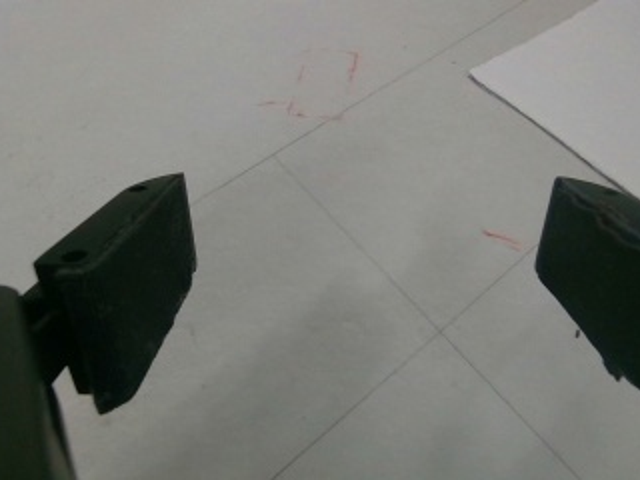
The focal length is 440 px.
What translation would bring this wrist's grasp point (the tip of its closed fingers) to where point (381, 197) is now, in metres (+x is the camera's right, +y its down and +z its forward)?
(0.014, -0.011, 0.054)

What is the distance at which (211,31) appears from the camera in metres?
0.212

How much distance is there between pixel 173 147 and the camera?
0.178 metres

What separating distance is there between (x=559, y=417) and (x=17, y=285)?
0.177 m

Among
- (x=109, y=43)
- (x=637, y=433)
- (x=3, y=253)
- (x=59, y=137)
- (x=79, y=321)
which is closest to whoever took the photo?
(x=79, y=321)

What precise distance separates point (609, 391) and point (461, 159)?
0.093 metres

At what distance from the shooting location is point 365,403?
12.8 cm

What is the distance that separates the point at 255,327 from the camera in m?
0.140

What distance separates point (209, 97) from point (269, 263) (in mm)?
86

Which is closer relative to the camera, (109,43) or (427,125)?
(427,125)

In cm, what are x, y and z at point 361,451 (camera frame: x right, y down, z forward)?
(1.2, 6.0, 12.2)

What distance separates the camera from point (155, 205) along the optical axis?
0.083 m

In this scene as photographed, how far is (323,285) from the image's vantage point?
0.146m

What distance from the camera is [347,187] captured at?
0.540ft

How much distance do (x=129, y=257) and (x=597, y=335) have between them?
0.087 metres

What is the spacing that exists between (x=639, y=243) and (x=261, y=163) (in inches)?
5.15

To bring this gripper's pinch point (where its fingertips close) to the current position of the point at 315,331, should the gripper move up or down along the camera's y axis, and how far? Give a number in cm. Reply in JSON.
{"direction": "down", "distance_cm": 3.4}

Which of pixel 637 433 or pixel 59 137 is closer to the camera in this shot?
pixel 637 433

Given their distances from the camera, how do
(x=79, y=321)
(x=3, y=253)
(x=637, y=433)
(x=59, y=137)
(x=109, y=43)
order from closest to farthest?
(x=79, y=321), (x=637, y=433), (x=3, y=253), (x=59, y=137), (x=109, y=43)

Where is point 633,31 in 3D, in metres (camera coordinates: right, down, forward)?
(0.148, -0.099, 0.197)

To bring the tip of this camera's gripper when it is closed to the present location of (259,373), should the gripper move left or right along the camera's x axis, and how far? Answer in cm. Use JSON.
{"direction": "left", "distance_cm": 2.8}

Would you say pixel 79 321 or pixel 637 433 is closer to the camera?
pixel 79 321

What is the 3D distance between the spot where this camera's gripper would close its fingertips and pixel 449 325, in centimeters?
5.4

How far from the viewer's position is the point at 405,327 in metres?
0.138

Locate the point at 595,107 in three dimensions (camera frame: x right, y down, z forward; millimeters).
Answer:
(116, -56, 177)

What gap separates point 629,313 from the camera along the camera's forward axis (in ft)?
0.240

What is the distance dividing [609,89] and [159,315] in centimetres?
20.0
